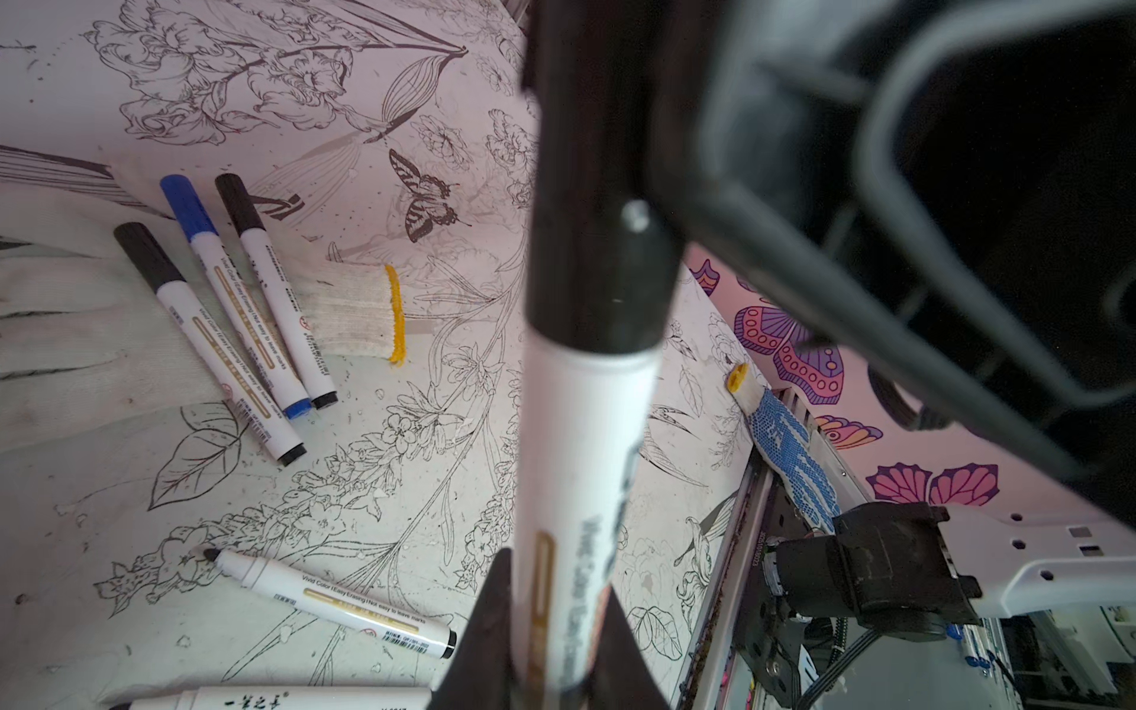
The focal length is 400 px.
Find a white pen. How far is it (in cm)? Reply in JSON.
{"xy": [258, 338], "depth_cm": 21.0}
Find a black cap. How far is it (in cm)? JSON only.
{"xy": [151, 262], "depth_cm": 19.9}
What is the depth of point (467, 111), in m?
0.442
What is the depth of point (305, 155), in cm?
29.8
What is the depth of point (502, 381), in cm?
31.7
